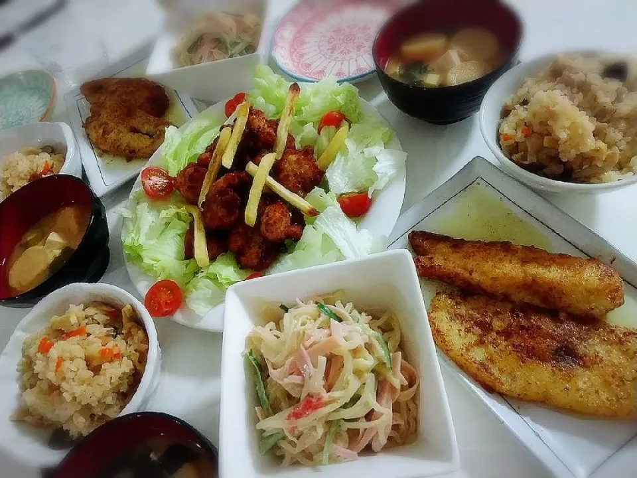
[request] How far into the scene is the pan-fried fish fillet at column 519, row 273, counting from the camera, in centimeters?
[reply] 48.7 cm
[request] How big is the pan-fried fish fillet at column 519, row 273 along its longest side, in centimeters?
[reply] 15.7 cm
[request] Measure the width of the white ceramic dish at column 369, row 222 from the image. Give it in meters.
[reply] 0.226 m
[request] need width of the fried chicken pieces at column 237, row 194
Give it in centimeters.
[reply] 12.5 cm
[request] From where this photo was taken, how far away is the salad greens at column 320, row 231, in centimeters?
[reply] 53.7 cm
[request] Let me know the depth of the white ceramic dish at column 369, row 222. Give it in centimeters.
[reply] 53.2 cm
